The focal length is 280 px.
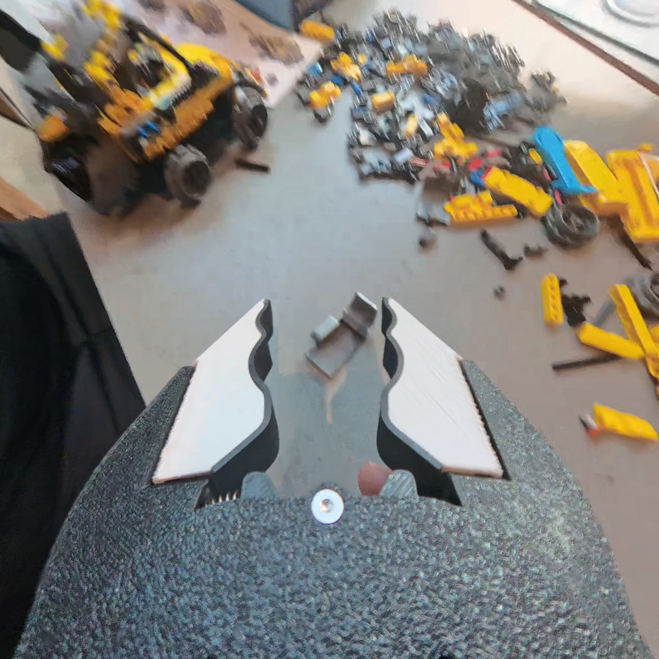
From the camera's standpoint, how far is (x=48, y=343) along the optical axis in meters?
0.268

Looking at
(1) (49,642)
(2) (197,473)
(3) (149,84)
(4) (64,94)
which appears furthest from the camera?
(3) (149,84)

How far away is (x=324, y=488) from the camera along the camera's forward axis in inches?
6.42

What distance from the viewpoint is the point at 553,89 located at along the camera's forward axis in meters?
0.298

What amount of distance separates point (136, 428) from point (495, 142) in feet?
1.177

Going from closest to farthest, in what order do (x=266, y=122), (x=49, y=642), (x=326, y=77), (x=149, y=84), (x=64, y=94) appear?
(x=49, y=642), (x=64, y=94), (x=149, y=84), (x=266, y=122), (x=326, y=77)

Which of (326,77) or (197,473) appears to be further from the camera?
(326,77)

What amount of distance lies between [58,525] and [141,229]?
277mm

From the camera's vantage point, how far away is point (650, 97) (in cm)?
30.3

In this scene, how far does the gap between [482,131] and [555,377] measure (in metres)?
0.241

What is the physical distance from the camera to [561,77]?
0.311m

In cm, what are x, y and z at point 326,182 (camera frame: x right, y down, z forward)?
(-0.3, -13.3, 25.0)

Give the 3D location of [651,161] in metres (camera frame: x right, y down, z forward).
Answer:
(0.281, -0.146, 0.241)

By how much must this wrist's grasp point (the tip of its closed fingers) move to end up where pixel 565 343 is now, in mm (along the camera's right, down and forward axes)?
(172, 24, 49)

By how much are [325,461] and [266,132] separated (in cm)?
29.5

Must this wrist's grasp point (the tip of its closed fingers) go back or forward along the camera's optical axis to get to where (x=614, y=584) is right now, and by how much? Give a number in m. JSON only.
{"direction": "back", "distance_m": 0.107}

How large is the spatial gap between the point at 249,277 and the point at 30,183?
1.540m

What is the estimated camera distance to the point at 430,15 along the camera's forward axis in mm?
349

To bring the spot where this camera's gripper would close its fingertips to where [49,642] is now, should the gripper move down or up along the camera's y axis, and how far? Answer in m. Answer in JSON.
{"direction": "down", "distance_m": 0.059}

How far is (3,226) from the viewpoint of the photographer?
0.339m

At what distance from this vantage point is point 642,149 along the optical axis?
0.242 meters

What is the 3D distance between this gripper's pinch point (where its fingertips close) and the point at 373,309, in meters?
0.044

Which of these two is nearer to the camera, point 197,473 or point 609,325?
point 197,473

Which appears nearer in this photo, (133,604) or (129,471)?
(133,604)

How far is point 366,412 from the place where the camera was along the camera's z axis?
0.181 metres

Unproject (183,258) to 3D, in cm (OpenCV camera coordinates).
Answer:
(-11.5, -5.6, 21.8)

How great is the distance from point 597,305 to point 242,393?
0.880 ft
